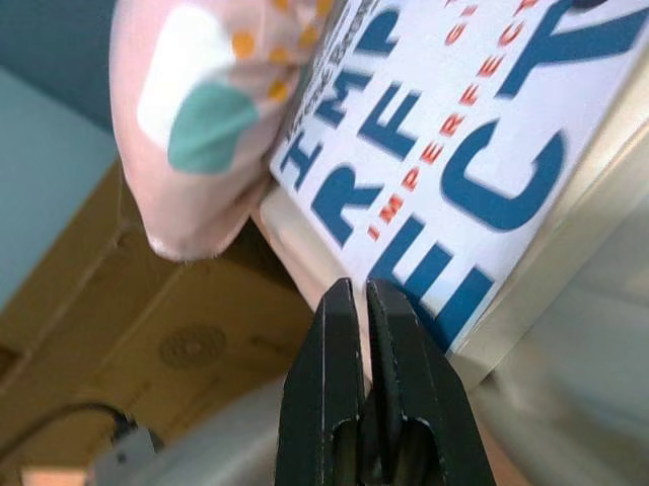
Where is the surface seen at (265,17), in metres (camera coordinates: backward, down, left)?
(-0.202, -0.110, 0.030)

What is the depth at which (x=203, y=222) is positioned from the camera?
0.233m

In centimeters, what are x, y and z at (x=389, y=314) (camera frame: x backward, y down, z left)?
(-8.6, 1.6, -1.3)

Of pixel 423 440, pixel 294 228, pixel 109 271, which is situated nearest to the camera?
pixel 423 440

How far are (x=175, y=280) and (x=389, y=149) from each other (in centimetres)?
38.3

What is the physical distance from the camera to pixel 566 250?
87mm

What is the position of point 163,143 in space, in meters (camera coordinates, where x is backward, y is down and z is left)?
(-0.208, -0.049, 0.082)

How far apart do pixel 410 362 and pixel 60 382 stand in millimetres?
523

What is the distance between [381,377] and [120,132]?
0.709 feet

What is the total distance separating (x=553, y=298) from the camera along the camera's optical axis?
0.091 meters

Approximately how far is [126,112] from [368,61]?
138mm

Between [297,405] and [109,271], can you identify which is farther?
[109,271]

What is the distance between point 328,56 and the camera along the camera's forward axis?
0.211 meters

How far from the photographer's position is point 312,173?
0.176 meters

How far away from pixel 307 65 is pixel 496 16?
11.9 cm

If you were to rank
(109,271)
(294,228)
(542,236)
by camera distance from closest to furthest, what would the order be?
(542,236) < (294,228) < (109,271)

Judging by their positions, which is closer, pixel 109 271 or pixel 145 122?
pixel 145 122

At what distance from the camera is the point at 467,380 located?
0.095 m

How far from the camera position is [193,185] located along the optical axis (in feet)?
0.690

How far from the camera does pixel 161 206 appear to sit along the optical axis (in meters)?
0.215

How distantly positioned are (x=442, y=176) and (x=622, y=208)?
0.131 feet

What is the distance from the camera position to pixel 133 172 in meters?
0.221
